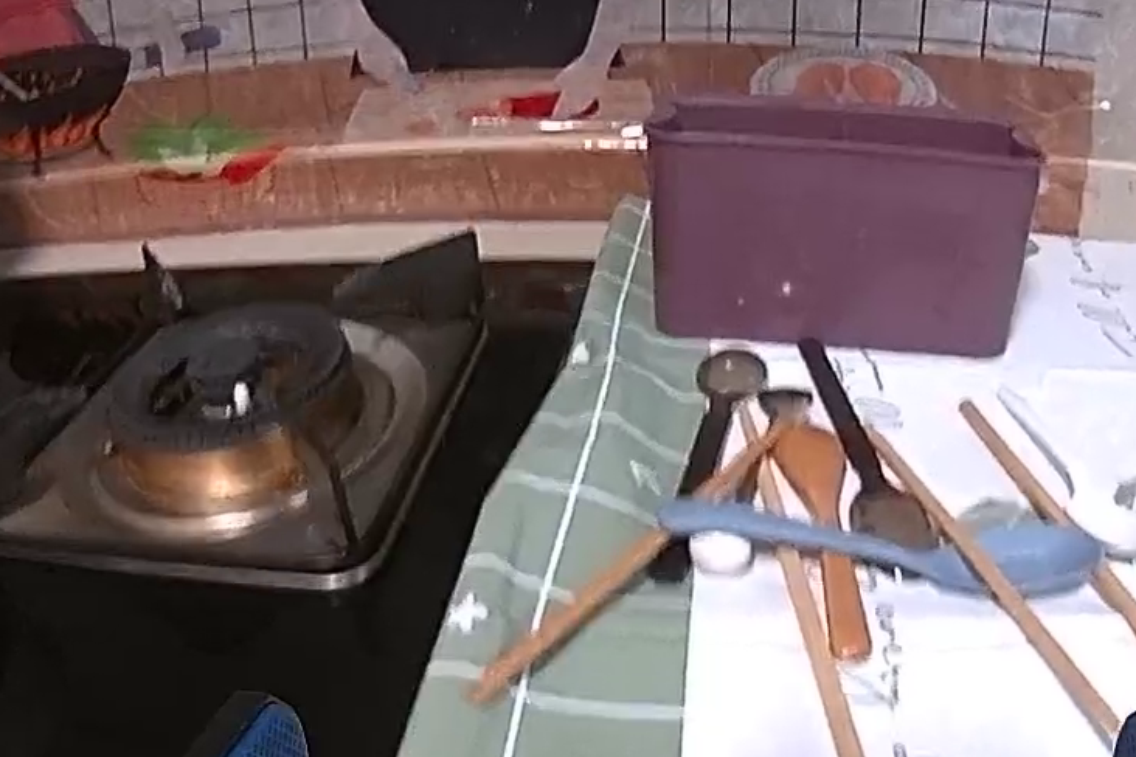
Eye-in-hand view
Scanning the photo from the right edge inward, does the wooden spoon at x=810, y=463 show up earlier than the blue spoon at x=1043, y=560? no
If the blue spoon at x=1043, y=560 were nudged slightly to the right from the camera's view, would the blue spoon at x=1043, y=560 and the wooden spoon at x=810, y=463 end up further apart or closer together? further apart
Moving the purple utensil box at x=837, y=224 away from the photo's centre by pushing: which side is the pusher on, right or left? left
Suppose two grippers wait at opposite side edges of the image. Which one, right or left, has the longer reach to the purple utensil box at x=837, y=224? left
